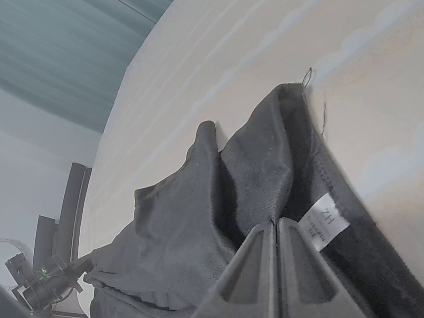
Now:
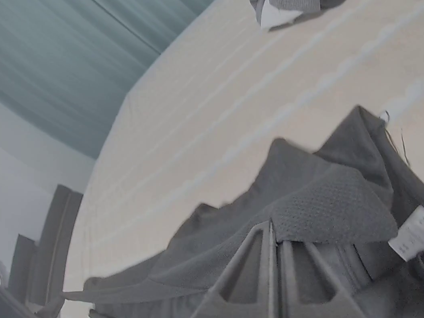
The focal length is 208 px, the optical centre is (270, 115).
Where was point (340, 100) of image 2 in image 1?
[275, 60]
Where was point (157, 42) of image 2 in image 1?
[153, 13]
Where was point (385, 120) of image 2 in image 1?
[307, 85]
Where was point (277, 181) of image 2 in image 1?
[202, 149]
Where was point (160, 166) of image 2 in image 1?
[140, 136]
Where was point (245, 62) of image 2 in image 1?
[209, 27]
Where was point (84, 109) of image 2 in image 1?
[90, 87]
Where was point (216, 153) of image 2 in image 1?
[174, 121]
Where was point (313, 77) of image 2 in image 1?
[257, 36]
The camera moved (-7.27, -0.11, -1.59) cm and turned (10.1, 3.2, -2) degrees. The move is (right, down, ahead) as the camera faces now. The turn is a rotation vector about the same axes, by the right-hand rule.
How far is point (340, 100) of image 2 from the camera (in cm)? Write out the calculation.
In image 1: (275, 60)
Lens distortion: small
Without the rotation = (275, 60) rotated by (-10.1, -3.2, 2) degrees = (265, 98)
Parallax in x = 265 - 340 = -75 px
Pixels from centre = 265 - 270 = -5 px
Depth = (focal length × move right - pixels from centre × move ahead) / parallax = (208 × (-7.27) - (-5) × (-1.59)) / (-75) = (-1512.16 - 7.95) / (-75) = -1520.11 / (-75) = 20.3 cm
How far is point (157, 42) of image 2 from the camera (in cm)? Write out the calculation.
In image 1: (153, 13)
Lens distortion: too large to triangulate
Depth by eye ≈ 144.7 cm
